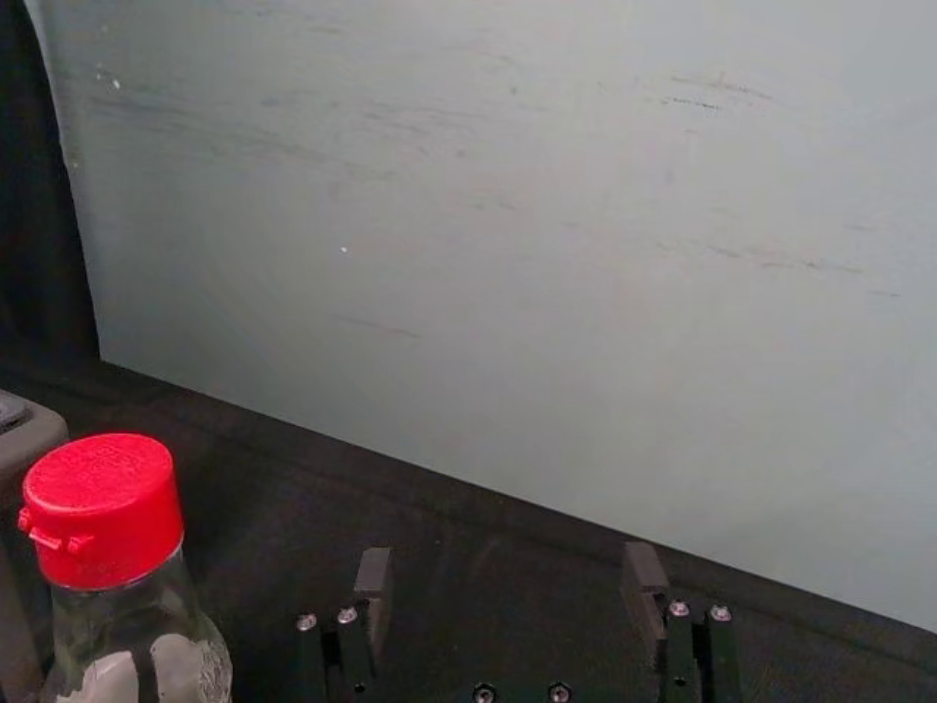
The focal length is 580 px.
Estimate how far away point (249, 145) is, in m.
0.675
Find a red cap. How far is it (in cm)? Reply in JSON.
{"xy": [103, 519], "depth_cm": 12.0}
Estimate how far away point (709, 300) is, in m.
0.590
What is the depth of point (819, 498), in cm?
63.6
